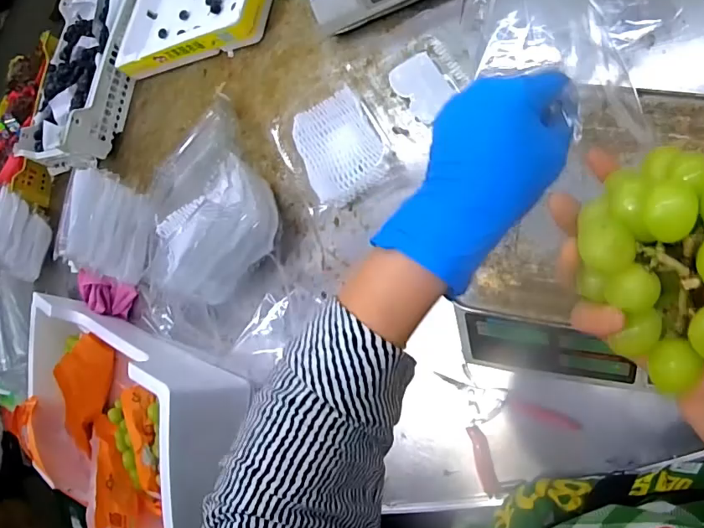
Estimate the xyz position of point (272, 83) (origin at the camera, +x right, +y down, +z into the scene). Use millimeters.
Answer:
(-147, -287, 821)

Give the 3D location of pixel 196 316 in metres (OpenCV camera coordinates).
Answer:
(-0.271, 0.094, 0.850)

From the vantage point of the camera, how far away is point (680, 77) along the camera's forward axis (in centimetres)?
49.8

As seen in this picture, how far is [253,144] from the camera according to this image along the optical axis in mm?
832

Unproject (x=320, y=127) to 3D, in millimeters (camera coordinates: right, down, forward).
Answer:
(-51, -190, 724)

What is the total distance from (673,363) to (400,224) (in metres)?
0.156

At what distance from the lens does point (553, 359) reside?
52.2 cm

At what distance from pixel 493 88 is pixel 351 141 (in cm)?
45.7

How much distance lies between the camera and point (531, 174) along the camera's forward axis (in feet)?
0.850

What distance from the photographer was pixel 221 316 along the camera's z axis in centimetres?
80.6

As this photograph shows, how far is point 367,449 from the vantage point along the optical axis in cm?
29.2

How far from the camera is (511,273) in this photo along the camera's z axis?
1.579 ft

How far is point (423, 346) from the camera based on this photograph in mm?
636

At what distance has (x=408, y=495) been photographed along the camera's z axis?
2.082 ft

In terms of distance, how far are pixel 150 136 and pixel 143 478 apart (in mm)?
638
